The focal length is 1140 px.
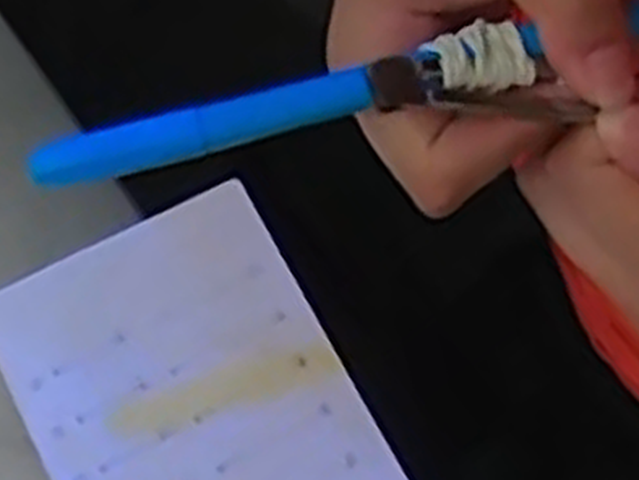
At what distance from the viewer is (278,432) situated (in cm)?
36.4

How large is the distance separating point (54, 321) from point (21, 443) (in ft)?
0.13

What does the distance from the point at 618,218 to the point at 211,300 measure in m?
0.16

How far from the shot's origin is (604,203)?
265mm

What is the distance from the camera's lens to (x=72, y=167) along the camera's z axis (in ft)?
0.83

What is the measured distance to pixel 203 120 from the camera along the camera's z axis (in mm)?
257

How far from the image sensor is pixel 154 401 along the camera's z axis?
369mm

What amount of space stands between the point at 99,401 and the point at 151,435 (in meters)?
0.02

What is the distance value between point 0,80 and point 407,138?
203 millimetres

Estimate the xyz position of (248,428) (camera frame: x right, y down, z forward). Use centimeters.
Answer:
(-2.3, 6.1, 36.5)

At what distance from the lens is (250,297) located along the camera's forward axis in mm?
383

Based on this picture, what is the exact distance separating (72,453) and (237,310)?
0.07 meters

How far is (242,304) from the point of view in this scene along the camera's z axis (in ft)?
1.25

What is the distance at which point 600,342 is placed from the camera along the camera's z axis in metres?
0.45

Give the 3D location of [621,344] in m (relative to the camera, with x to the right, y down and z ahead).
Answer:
(0.112, 0.039, 0.422)

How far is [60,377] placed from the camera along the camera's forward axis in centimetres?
37.1

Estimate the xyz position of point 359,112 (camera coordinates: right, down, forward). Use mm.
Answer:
(9, -29, 265)
